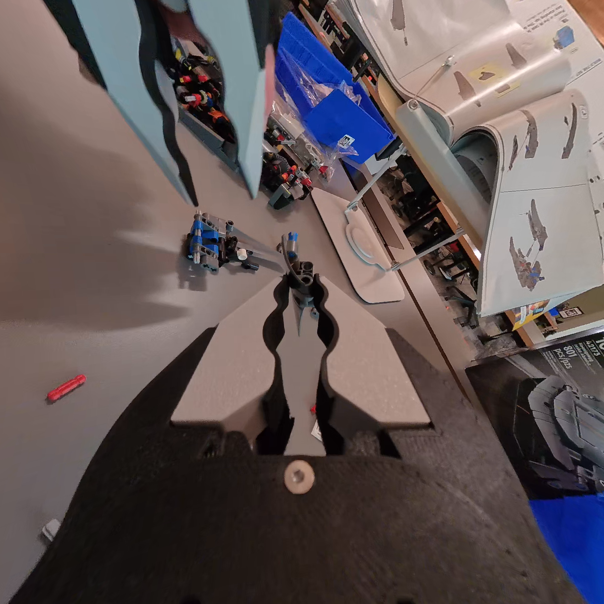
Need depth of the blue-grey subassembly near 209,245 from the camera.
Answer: About 21.4 cm.
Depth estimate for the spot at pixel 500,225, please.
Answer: About 28.2 cm.
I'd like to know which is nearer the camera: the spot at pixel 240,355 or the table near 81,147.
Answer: The spot at pixel 240,355.
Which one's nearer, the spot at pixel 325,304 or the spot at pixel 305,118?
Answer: The spot at pixel 325,304.
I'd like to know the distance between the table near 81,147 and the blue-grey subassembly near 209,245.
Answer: About 12.3 cm.
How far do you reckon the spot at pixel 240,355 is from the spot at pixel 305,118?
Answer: About 56.2 cm.
